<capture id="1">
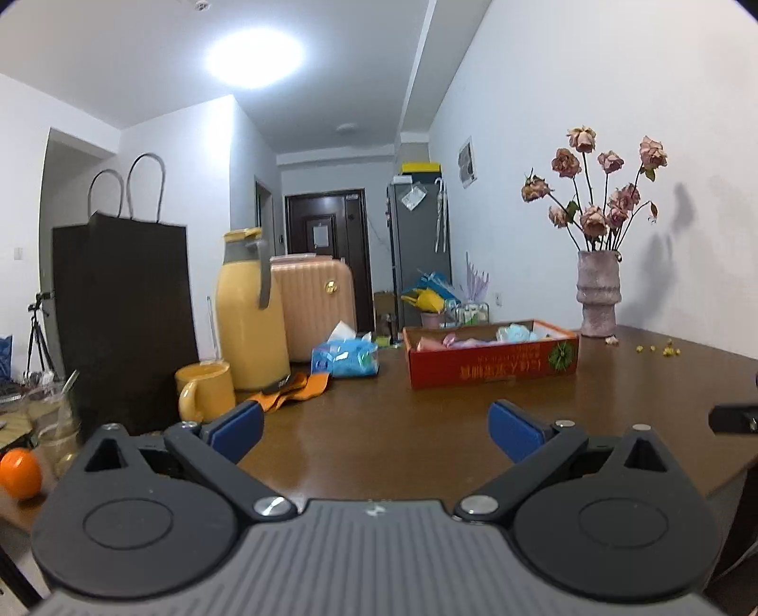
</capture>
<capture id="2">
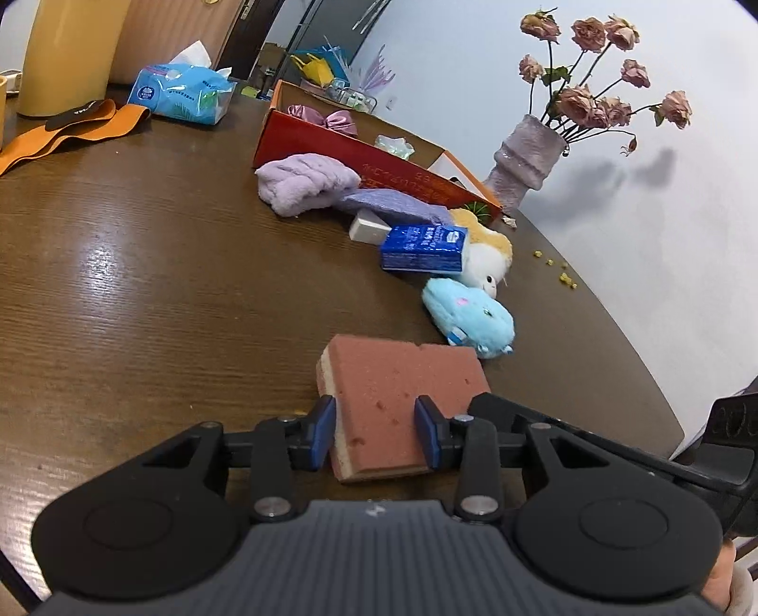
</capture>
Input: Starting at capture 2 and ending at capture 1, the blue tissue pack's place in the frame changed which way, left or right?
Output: right
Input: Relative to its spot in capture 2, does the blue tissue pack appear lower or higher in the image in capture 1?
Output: lower
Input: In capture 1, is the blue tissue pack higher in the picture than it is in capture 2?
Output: no
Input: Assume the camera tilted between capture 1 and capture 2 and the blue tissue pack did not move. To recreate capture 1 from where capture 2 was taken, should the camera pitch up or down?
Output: up
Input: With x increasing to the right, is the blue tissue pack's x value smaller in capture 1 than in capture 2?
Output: no
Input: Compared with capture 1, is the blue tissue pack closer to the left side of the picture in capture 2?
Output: yes
